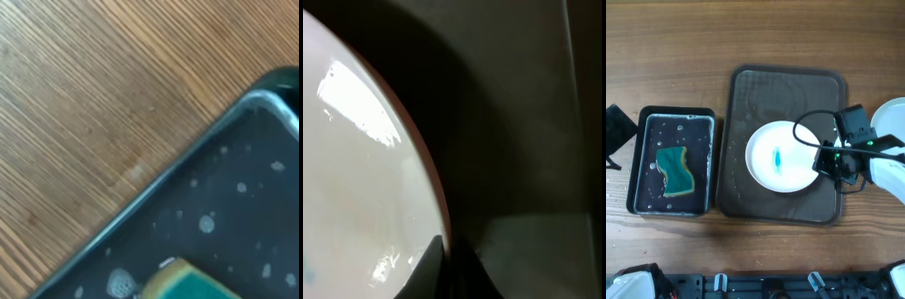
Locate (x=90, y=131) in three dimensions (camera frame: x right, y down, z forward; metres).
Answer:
(-0.034, -0.010, 0.270)

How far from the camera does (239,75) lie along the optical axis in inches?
11.37

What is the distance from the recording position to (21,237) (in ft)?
0.86

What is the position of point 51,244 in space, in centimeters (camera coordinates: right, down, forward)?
(-5.5, 5.3, 26.5)

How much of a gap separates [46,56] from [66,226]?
3.75 inches

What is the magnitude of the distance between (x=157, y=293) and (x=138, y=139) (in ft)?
0.28

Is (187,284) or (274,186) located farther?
(274,186)

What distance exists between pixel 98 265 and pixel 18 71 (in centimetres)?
11.6

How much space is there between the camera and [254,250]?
0.28 metres

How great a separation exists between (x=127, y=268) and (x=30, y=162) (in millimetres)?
80

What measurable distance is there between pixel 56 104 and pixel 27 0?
0.06 m

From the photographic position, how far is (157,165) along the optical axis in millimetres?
278

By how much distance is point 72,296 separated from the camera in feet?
0.86

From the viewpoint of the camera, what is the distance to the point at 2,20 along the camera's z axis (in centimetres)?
26.0

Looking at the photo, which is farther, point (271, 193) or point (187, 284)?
point (271, 193)

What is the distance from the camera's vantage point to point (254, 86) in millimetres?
279

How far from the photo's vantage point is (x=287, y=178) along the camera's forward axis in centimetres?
28.8

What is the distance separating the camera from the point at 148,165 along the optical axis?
0.910ft

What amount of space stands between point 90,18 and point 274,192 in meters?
0.14

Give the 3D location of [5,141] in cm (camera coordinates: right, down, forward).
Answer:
(-8.0, -0.5, 26.0)
